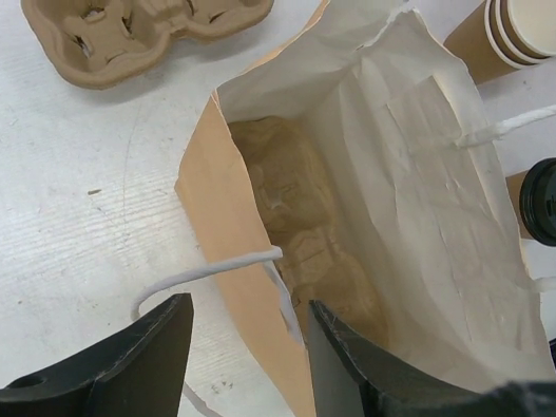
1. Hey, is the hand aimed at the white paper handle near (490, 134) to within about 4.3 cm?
No
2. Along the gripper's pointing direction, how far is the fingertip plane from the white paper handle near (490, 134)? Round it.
8 cm
